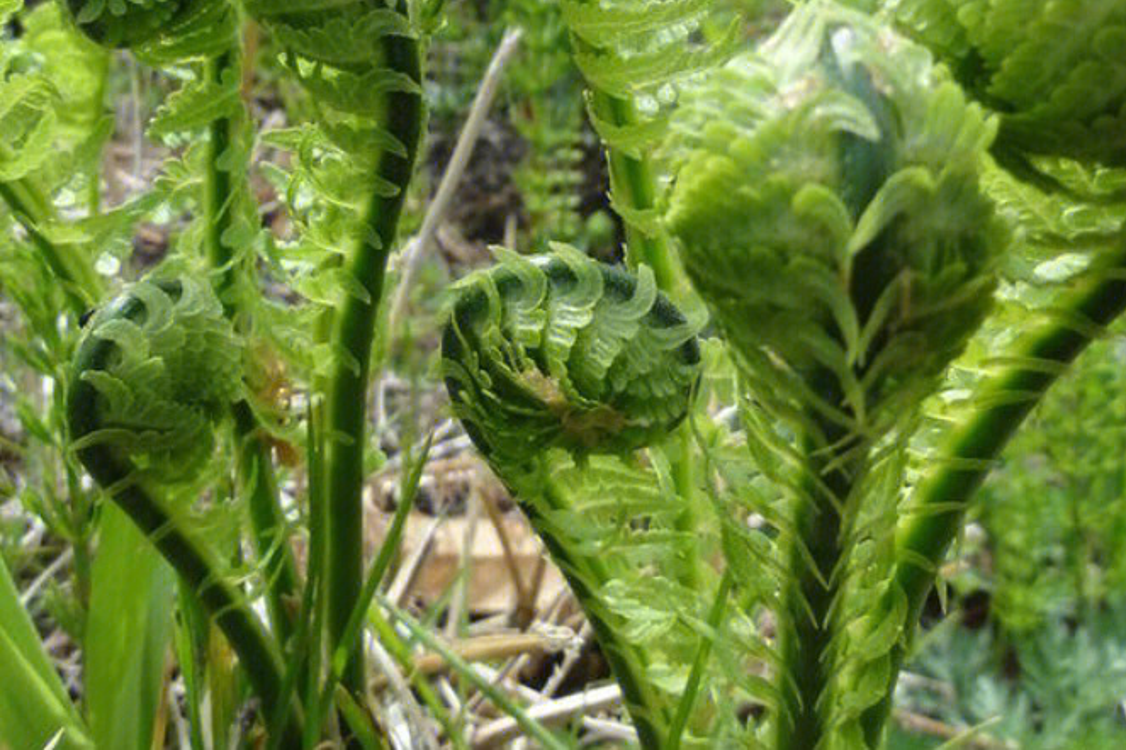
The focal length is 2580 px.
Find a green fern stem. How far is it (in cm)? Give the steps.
Location: (360, 350)
Endpoints: (350, 691), (401, 34)
Size in pixels = √((401 - 350)² + (691 - 34)²) = 659 px
True size ≈ 9.5 cm
Distance from the camera = focal length · true size / size in pixels = 2580 · 9.5 / 659 = 37.2 cm
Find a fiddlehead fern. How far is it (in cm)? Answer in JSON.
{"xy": [354, 80], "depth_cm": 34.7}
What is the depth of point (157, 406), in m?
0.354
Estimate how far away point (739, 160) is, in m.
0.288
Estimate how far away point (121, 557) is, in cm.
41.4
